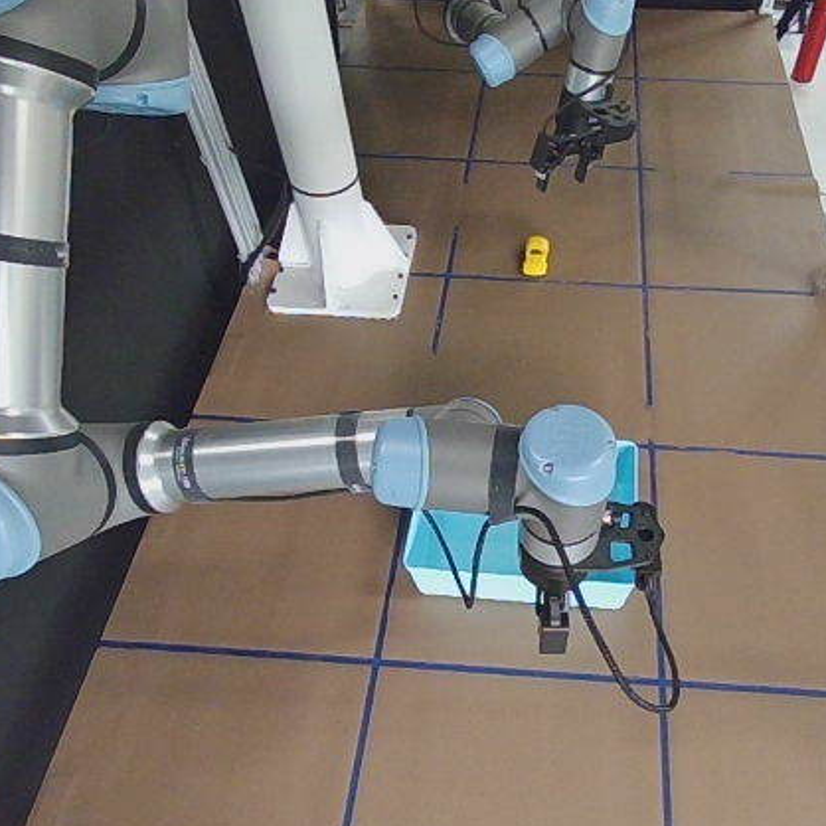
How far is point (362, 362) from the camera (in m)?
1.345
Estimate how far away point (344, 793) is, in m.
0.927
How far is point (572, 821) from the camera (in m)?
0.909
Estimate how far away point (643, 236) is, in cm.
155.9
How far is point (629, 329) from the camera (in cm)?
139.9
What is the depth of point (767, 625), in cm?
105.6
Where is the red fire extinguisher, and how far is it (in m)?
(819, 24), 1.991 m
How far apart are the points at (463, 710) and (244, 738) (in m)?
0.290
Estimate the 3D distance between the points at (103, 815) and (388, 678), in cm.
38.0
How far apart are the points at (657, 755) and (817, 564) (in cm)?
39.0
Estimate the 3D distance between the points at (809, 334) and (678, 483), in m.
0.447
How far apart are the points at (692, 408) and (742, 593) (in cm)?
35.6
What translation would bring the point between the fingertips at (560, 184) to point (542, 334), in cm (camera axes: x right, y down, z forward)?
-3.0, 26.2, 6.3
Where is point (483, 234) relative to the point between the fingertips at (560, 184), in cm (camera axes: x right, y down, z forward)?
-15.0, 1.7, 23.5
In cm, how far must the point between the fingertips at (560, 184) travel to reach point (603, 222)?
28.3
